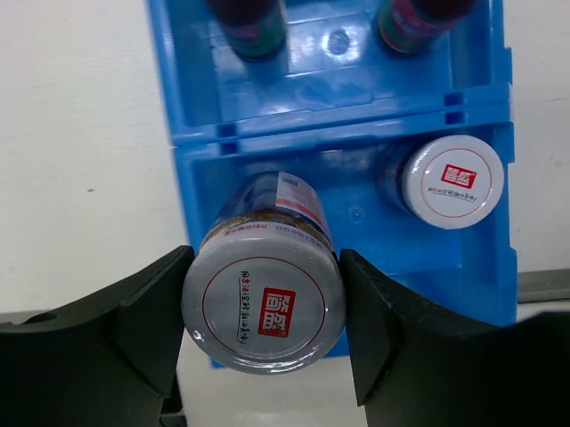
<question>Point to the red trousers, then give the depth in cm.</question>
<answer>No red trousers visible.</answer>
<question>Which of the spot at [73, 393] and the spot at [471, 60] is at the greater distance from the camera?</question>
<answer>The spot at [471, 60].</answer>
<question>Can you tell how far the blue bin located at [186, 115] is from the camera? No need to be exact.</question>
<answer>~22 centimeters.</answer>
